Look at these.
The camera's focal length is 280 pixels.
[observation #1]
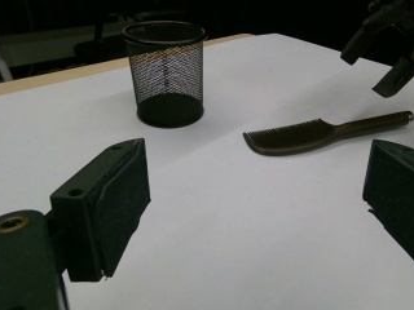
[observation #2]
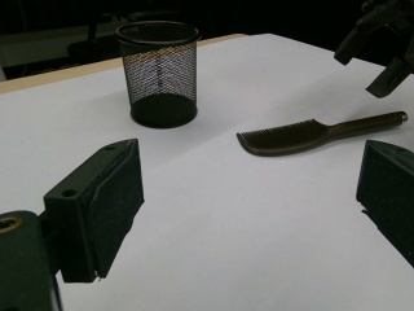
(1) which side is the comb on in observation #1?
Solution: right
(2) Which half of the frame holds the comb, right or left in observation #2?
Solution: right
